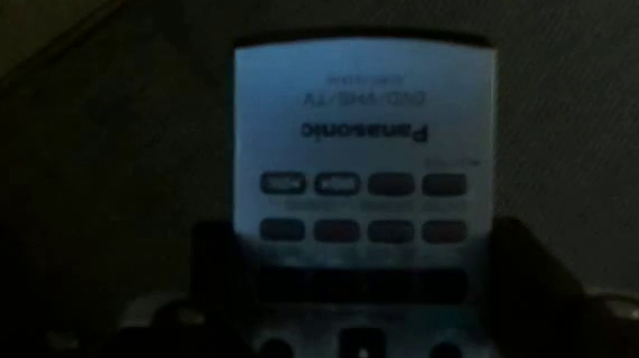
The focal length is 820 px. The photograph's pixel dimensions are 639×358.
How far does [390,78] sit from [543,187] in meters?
0.199

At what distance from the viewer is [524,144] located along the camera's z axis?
0.343m

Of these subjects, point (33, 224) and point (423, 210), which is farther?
point (33, 224)

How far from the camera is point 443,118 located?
0.532 feet

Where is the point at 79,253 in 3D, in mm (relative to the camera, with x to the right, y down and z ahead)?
(-100, 31, 332)

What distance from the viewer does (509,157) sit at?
13.47 inches

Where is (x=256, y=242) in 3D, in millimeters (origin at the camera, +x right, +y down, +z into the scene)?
(-13, 12, 161)

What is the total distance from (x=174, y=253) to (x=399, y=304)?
192mm

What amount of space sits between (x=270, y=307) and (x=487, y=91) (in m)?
0.059

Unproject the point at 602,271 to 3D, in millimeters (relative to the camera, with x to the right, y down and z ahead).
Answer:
(111, 37, 344)

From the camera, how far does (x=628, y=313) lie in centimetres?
13.1

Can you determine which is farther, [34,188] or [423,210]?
[34,188]

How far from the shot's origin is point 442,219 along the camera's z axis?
0.163 m

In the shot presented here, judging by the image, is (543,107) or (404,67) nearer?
(404,67)

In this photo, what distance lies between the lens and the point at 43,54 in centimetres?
34.7

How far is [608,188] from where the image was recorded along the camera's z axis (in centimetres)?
34.6

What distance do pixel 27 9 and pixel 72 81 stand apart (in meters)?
0.037

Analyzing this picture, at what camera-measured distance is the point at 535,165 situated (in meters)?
0.343

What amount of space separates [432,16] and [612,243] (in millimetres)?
116

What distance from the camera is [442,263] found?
16.3 cm

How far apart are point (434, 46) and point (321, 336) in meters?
0.060
